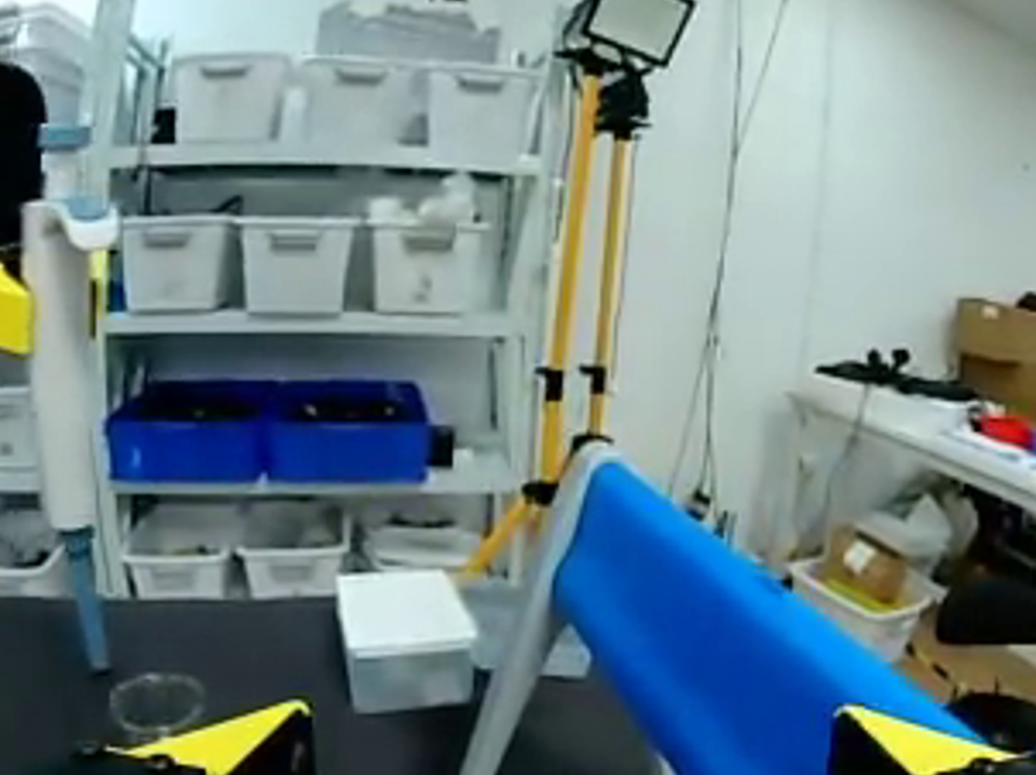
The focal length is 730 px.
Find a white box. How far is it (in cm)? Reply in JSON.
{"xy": [406, 622], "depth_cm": 56.6}
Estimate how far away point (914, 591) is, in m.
2.17
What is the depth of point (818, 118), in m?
2.55
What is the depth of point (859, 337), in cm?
287.5
